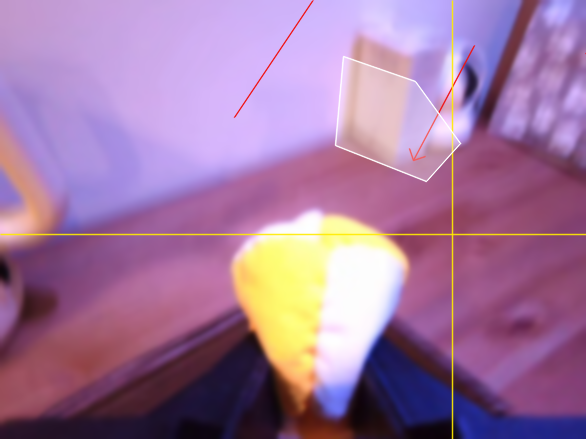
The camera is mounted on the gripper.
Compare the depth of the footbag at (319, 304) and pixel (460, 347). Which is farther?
pixel (460, 347)
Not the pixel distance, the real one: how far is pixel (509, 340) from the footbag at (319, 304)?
about 36.0cm
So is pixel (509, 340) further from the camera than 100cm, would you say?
no
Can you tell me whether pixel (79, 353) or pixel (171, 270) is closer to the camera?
pixel (79, 353)
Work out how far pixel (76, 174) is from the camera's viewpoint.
about 49.0cm
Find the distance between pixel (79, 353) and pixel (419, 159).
about 40.4cm
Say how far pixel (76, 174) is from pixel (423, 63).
about 37.9cm
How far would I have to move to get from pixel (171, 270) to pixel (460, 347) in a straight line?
about 25.8cm
